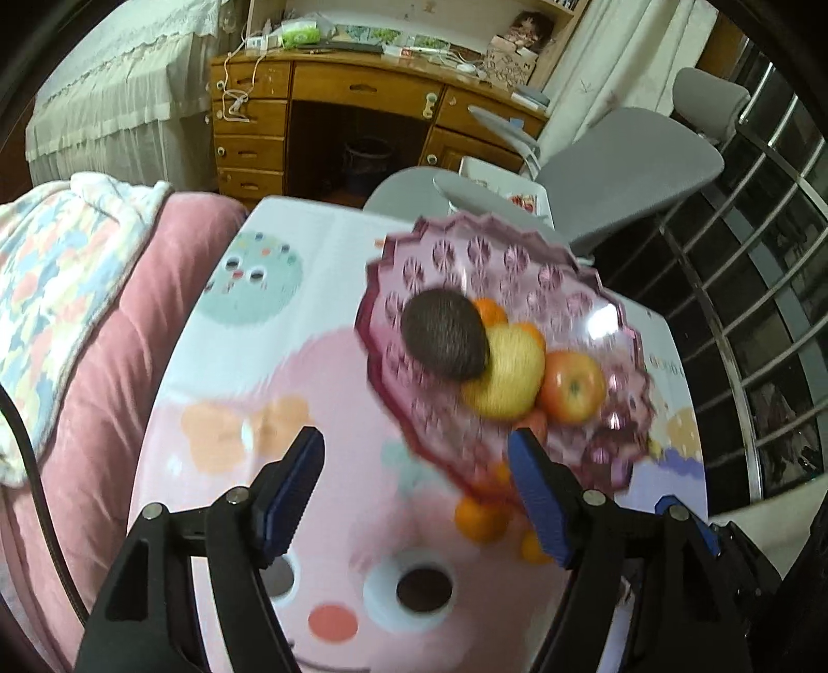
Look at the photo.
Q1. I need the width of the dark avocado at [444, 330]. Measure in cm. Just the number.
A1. 5.4

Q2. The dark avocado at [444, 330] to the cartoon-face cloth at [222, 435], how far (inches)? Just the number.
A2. 7.0

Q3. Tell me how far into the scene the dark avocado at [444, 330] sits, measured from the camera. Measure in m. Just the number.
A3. 0.193

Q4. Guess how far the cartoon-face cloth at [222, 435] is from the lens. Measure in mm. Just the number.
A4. 202

